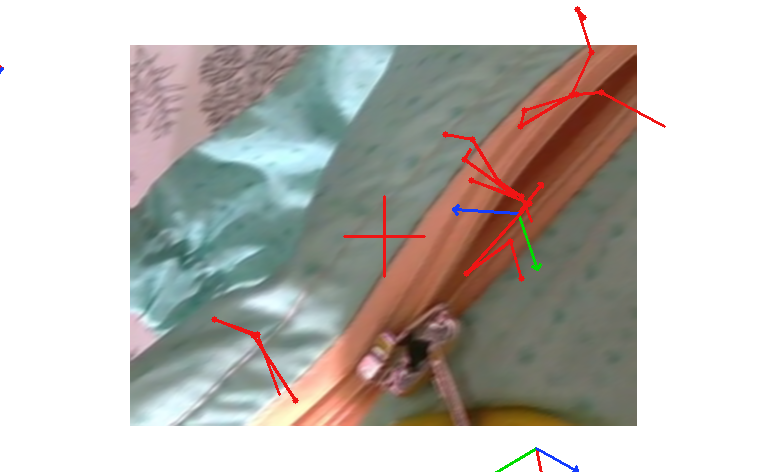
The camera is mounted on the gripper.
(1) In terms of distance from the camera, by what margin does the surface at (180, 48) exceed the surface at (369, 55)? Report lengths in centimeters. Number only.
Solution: 4.1
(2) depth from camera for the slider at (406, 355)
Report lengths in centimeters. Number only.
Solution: 7.6
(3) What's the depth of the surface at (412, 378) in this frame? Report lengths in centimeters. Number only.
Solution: 7.7
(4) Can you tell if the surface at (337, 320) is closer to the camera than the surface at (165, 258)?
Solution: Yes
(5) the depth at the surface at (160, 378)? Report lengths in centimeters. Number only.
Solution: 8.3
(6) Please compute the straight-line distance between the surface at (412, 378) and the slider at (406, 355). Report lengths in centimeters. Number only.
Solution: 0.3
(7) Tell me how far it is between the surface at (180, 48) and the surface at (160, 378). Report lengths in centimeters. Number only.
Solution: 16.4
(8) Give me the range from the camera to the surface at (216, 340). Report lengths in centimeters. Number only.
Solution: 8.1
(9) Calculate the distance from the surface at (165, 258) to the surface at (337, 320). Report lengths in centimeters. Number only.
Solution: 12.4
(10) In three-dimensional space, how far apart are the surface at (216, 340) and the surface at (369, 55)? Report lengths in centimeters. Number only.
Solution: 11.8
